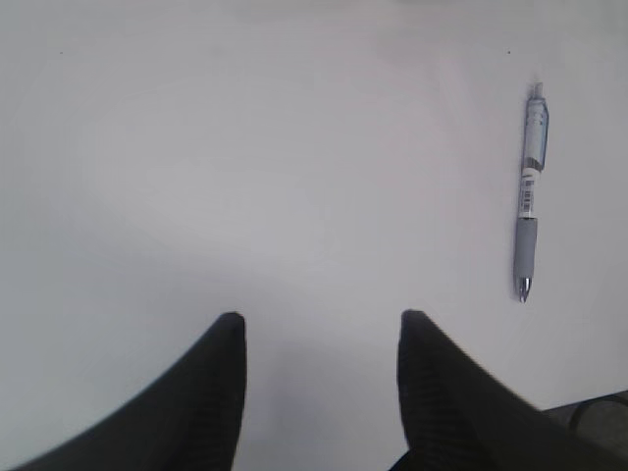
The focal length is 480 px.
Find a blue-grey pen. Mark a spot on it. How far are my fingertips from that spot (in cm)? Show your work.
Where the fingertips would meet: at (323, 346), depth ≈ 12.0 cm
Blue-grey pen: at (530, 196), depth ≈ 31.9 cm
Forward = object depth − fingertip depth = 31.9 − 12.0 = 19.9 cm
Right of the fingertips ≈ 14.0 cm
Down from the fingertips ≈ -4.7 cm
Distance = √(forward² + right² + down²) = √(19.9² + 14.0² + (-4.7)²) = 24.8 cm
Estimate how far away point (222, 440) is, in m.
0.10
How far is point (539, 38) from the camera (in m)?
0.34
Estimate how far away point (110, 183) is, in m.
0.29
